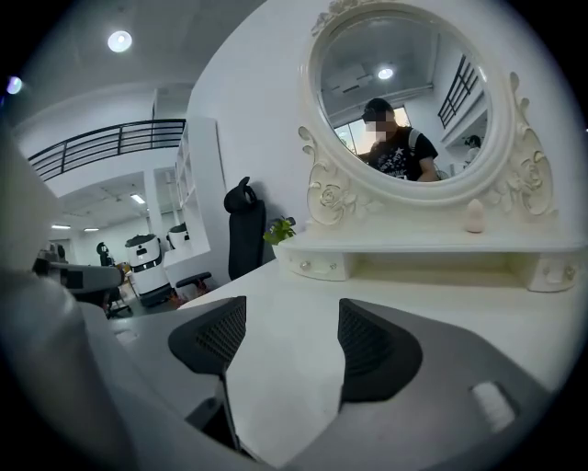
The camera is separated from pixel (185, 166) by 40.0 inches.
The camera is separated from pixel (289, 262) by 15.0 inches.
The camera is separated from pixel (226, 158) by 37.2 inches.
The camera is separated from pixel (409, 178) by 9.5 inches.
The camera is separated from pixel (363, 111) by 10.5 inches.
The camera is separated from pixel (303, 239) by 14.4 inches.
